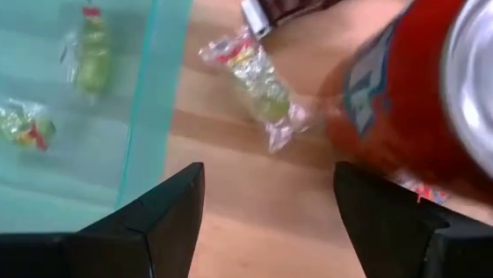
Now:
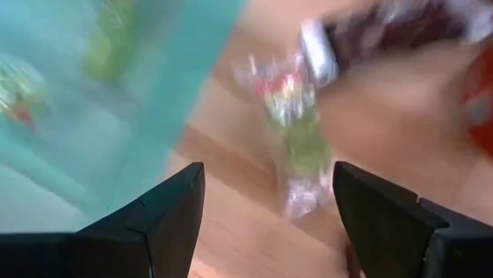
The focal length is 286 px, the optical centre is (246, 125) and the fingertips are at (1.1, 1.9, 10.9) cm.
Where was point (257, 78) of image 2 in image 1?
[219, 56]
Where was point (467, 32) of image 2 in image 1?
out of view
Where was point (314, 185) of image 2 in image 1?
[287, 122]
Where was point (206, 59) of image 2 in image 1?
[176, 54]
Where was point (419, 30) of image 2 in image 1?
out of view
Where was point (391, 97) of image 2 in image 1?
[317, 42]
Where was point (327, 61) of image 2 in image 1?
[263, 22]
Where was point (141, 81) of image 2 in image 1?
[128, 87]
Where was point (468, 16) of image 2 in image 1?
out of view
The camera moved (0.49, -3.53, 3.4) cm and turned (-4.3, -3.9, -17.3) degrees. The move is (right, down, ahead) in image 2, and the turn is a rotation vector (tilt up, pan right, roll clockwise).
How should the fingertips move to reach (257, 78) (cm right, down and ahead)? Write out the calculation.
In image 1: (219, 56)
Lens distortion: small
Corrected for the turn = (219, 56) rotated by (4.3, 3.9, 17.3) degrees = (263, 31)
Parallax in y = 31 - 78 = -47 px
Pixels from centre = 31 - 125 = -94 px
Depth = (focal length × move down - pixels from centre × move ahead) / parallax = (286 × (-3.53) - (-94) × 3.4) / (-47) = (-1009.58 - (-319.6)) / (-47) = -689.98 / (-47) = 14.7 cm
Right of the camera = (x - centre x) × depth / focal length = (257 - 246) × 14.7 / 286 = 0.6 cm
Down from the camera = (y - centre y) × depth / focal length = (78 - 125) × 14.7 / 286 = -2.4 cm
Offset = (right, down, depth) - fingertips = (0.6, -2.4, 14.7) - (1.1, 1.9, 10.9) = (-0.5, -4.3, 3.8) cm
Between the fingers? no
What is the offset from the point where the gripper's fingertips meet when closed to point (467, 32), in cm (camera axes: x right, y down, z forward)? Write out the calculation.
In image 1: out of view, so can't triangulate
Estimated depth ≈ 12.9 cm
Right of the camera = (x - centre x) × depth / focal length = (467 - 246) × 12.9 / 286 = 10.0 cm
Down from the camera = (y - centre y) × depth / focal length = (32 - 125) × 12.9 / 286 = -4.2 cm
Offset = (right, down, depth) - fingertips = (10.0, -4.2, 12.9) - (1.1, 1.9, 10.9) = (8.9, -6.1, 2.0) cm
Between the fingers? no
